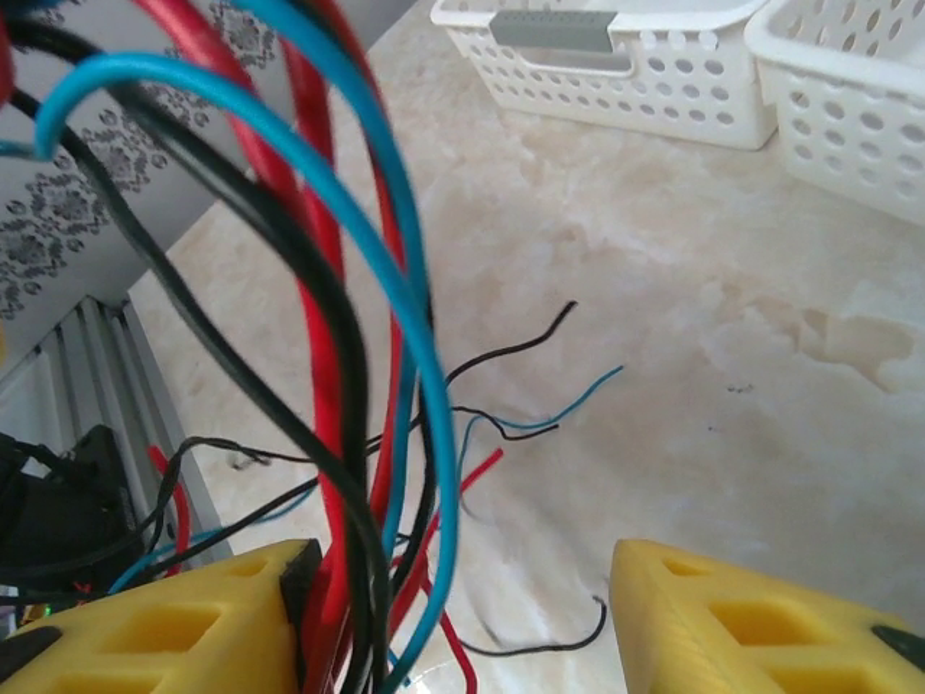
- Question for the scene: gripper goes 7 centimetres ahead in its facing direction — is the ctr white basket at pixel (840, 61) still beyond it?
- yes
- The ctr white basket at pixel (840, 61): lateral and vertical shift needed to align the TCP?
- right: 13 centimetres; up: 8 centimetres
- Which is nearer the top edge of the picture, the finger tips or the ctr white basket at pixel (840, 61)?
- the ctr white basket at pixel (840, 61)
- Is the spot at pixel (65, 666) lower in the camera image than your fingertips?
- yes
